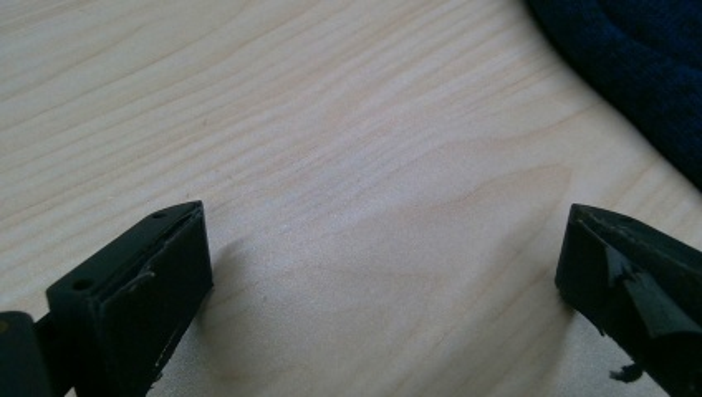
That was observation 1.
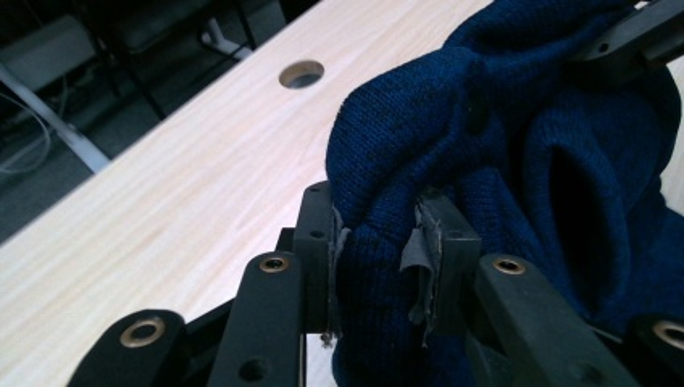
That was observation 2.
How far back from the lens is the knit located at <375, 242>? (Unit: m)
0.084
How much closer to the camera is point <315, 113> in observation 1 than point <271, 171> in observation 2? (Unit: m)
0.174
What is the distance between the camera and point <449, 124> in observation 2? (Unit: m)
0.086
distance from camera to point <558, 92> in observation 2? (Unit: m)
0.115
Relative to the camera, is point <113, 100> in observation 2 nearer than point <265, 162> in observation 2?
no
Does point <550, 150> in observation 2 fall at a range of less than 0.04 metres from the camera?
no
